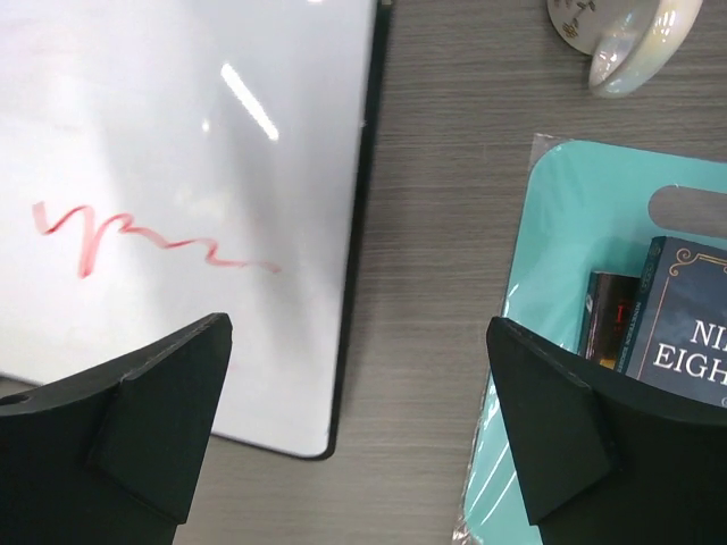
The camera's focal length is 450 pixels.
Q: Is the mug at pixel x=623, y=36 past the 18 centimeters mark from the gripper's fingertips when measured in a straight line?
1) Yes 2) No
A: 1
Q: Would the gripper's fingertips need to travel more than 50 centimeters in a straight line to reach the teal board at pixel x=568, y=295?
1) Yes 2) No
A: 2
